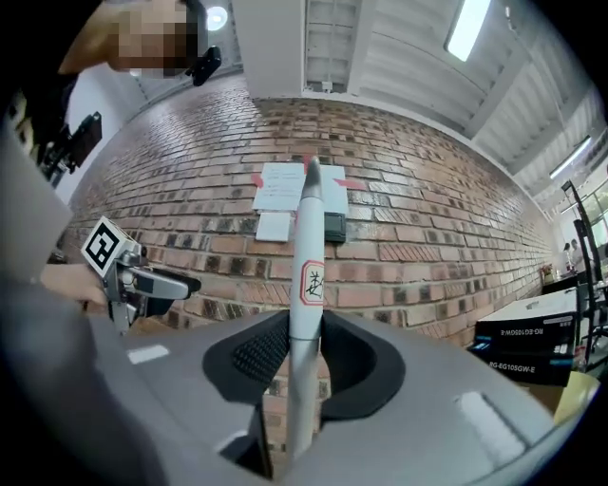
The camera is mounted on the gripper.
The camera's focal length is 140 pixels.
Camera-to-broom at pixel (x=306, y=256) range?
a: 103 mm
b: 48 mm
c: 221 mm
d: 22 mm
a
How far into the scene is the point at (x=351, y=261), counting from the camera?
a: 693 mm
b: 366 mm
b
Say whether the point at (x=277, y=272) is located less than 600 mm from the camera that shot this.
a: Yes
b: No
a
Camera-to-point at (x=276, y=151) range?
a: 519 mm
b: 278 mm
a
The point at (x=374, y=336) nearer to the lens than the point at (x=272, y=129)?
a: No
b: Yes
b
